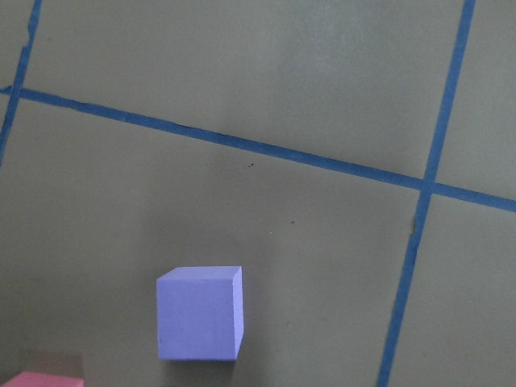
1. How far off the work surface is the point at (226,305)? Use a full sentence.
Relative to the work surface, the height of the point at (226,305) is 61 mm.
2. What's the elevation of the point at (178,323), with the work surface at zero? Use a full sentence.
Measured up from the work surface, the point at (178,323) is at 61 mm.
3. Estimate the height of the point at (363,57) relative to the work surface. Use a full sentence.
Relative to the work surface, the height of the point at (363,57) is 0 mm.
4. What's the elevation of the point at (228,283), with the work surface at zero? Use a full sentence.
Relative to the work surface, the height of the point at (228,283) is 60 mm.
